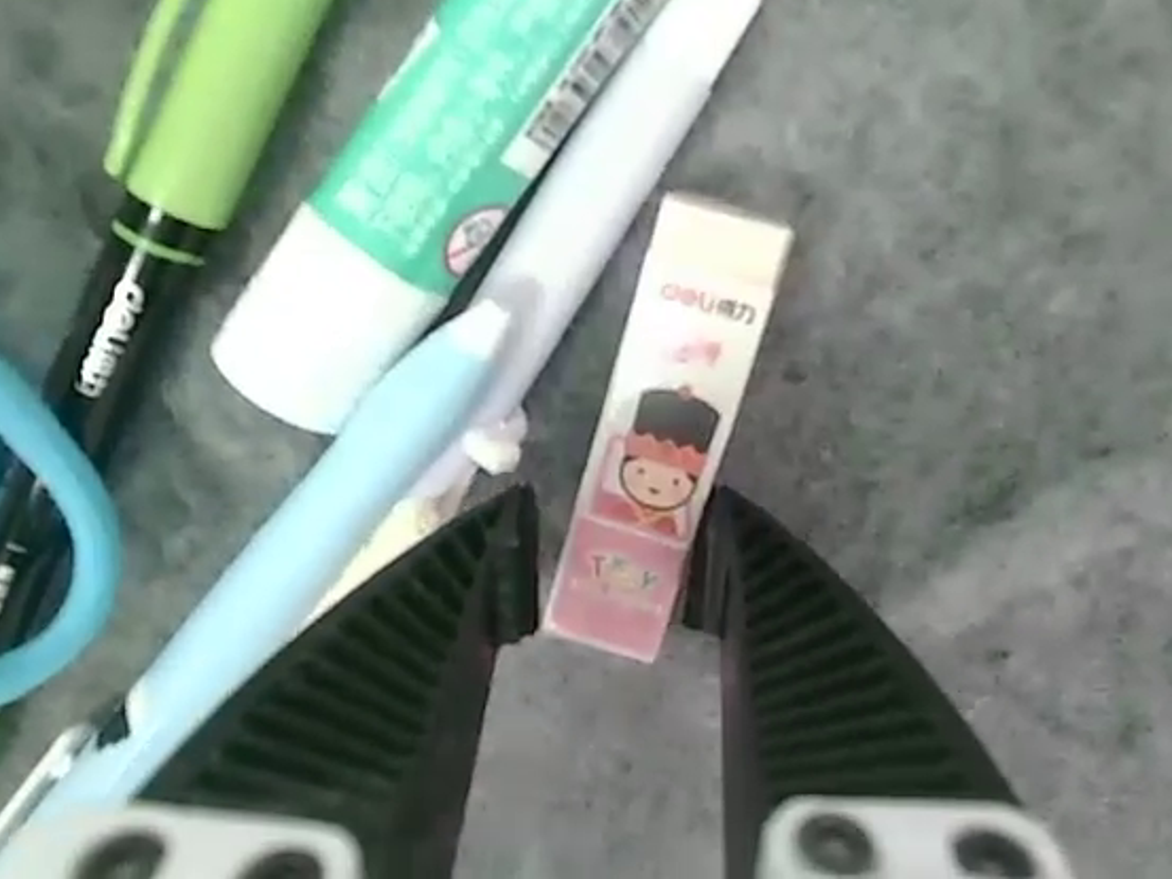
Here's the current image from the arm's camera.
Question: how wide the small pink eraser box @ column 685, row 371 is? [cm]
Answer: Approx. 1.7 cm

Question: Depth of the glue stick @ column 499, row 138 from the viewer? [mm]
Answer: Approx. 109 mm

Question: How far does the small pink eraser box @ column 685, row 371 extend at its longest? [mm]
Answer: Approx. 63 mm

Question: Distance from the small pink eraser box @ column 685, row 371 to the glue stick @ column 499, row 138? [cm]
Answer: Approx. 3.7 cm

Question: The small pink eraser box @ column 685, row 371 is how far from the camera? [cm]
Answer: Approx. 12.3 cm

